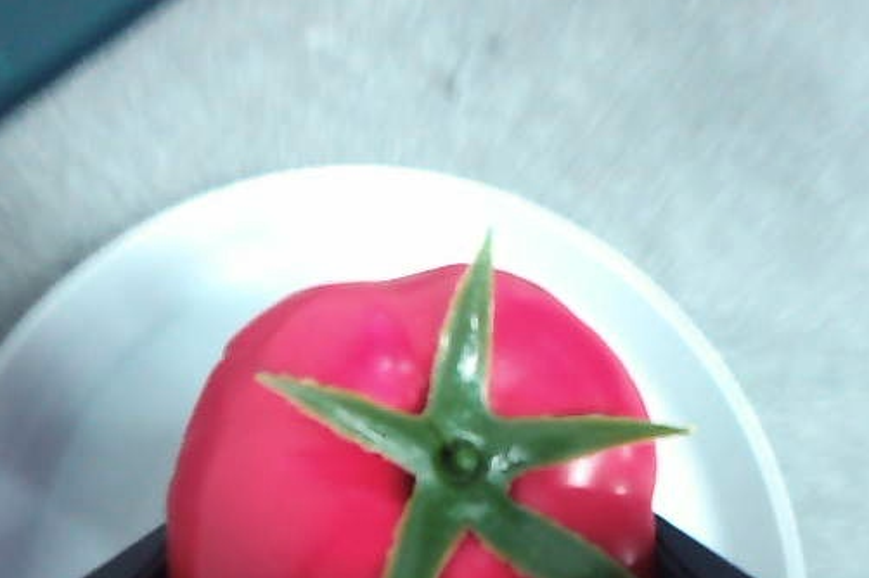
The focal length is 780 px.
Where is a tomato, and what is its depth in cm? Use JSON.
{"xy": [411, 523], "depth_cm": 10.0}
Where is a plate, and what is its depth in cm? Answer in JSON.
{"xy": [49, 476], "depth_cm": 17.1}
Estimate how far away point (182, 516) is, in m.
0.110
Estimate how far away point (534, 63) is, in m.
0.251
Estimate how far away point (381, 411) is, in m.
0.104
